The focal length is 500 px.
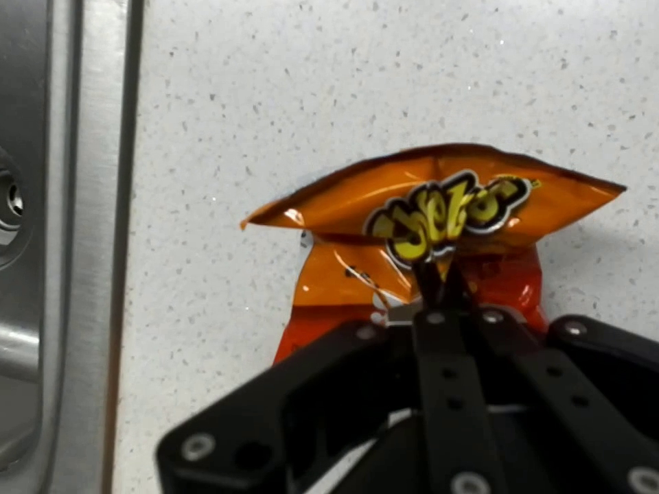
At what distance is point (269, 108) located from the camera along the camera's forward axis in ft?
0.745

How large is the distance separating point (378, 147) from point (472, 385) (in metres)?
0.146

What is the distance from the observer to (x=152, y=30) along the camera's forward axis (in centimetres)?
23.2

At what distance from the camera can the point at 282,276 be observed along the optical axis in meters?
0.241

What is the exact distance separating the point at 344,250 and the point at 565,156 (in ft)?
0.360

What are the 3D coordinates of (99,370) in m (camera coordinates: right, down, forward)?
(-0.122, 0.065, 0.270)

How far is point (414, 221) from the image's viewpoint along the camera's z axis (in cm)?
14.5

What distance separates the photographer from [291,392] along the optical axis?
99 millimetres

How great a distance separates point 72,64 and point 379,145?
0.505 feet

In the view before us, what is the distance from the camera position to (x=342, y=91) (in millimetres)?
219

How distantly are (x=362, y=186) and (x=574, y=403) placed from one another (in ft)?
0.261

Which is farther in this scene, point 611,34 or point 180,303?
point 180,303

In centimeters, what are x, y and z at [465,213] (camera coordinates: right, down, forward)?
(3.9, -1.0, 14.1)

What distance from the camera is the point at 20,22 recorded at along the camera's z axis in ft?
1.270

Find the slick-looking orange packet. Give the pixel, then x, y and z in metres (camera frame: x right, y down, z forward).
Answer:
(420,230), at (0.027, -0.005, 0.145)

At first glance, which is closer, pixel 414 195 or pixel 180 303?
pixel 414 195

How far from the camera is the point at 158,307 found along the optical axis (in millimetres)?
259

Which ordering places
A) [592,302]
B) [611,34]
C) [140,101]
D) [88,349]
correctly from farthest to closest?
[88,349] > [140,101] > [592,302] > [611,34]
